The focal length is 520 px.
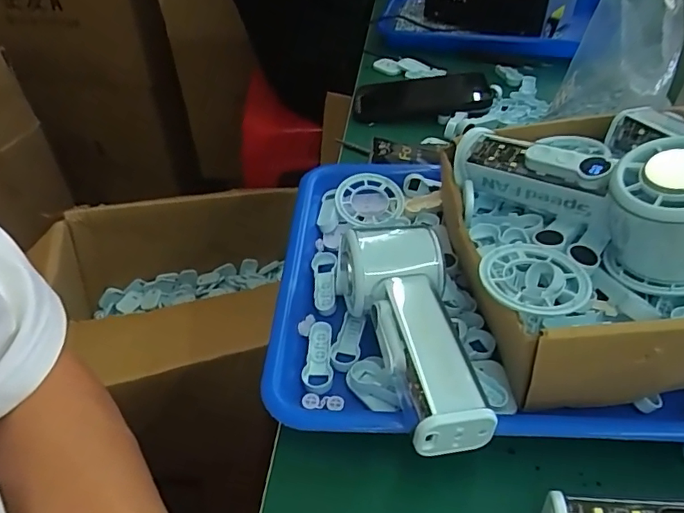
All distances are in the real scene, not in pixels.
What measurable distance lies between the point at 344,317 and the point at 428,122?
0.284 m

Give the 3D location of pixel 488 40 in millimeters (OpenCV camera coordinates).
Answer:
(183, -270, 644)

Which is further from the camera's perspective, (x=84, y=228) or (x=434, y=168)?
(x=84, y=228)

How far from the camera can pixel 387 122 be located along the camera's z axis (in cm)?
57.4

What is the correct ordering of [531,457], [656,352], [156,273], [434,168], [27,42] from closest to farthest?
1. [656,352]
2. [531,457]
3. [434,168]
4. [156,273]
5. [27,42]

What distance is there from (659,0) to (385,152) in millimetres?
236

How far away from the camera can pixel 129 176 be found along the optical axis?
4.893 ft

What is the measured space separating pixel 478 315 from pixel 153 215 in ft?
1.967

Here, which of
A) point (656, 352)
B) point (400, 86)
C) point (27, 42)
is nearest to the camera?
point (656, 352)

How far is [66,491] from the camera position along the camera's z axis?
0.242 meters

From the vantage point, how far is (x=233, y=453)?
1.731 ft

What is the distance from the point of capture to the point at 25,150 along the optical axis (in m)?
1.226

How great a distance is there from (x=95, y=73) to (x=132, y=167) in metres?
0.266

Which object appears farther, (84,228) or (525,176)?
(84,228)

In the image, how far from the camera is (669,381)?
27.4cm

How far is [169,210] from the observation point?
0.807 metres

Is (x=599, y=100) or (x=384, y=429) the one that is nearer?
(x=384, y=429)

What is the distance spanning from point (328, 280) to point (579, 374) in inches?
7.14

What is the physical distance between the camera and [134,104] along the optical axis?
1.373m

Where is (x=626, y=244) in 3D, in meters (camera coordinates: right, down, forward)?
(0.161, -0.007, 0.293)

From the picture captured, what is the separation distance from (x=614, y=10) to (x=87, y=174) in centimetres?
141.9

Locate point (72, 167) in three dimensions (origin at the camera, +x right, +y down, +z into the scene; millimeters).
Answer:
(-770, -255, 1474)

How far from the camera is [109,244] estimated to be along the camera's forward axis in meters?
0.797
